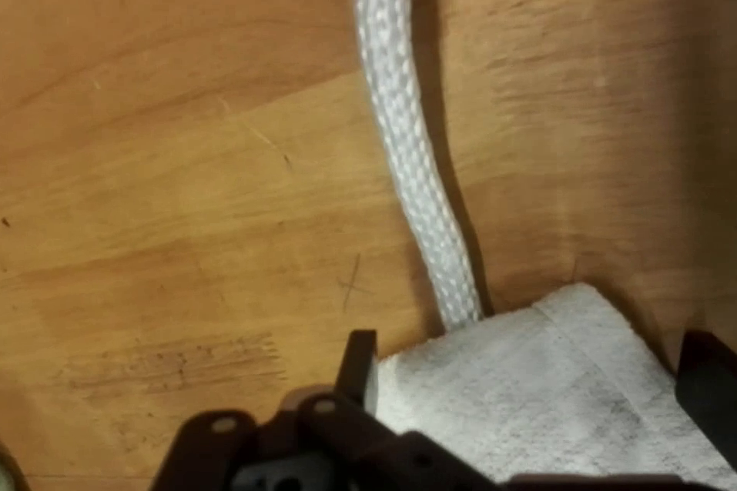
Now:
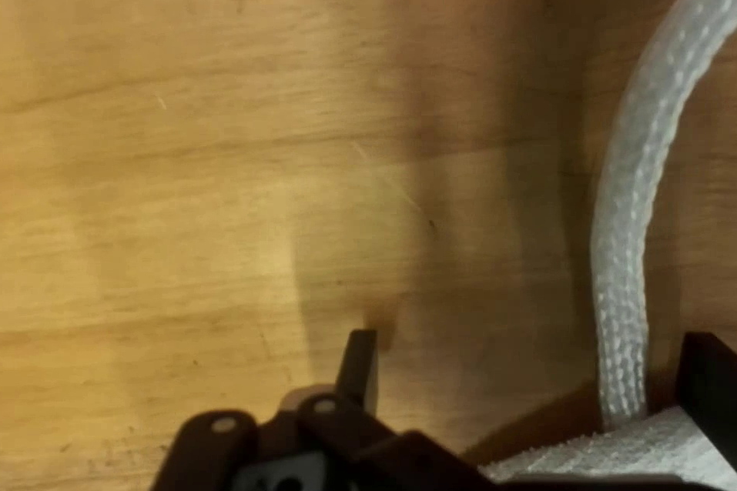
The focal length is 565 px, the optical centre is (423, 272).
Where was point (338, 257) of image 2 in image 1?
[230, 194]
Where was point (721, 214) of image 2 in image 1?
[522, 121]
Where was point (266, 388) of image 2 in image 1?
[209, 306]
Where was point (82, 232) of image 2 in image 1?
[77, 189]
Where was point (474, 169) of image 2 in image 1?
[305, 106]
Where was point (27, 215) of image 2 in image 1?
[46, 179]
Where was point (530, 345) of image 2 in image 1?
[387, 263]
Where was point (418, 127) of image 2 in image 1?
[256, 75]
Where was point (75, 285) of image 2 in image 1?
[81, 229]
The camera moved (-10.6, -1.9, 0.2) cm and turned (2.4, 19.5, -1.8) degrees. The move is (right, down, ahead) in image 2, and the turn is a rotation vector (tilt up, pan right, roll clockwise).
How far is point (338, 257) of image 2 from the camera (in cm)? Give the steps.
Match in image 1: (230, 194)
Lens distortion: small
With the camera's turn undone = (230, 194) rotated by (-2.4, -19.5, 1.8) degrees = (-19, 194)
Disparity in x = -19 - 338 = -357 px
Pixels from centre = -19 - 423 = -442 px
Depth = (focal length × move right - pixels from centre × move ahead) / disparity = (565 × (-10.6) - (-442) × 0.2) / (-357) = (-5989 - (-88.4)) / (-357) = -5900.6 / (-357) = 16.5 cm
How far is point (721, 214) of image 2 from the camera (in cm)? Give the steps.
Match in image 1: (522, 121)
Lens distortion: small
With the camera's turn undone = (522, 121) rotated by (-2.4, -19.5, 1.8) degrees = (332, 147)
Disparity in x = 332 - 721 = -389 px
Pixels from centre = 332 - 423 = -91 px
Depth = (focal length × move right - pixels from centre × move ahead) / disparity = (565 × (-10.6) - (-91) × 0.2) / (-389) = (-5989 - (-18.2)) / (-389) = -5970.8 / (-389) = 15.3 cm
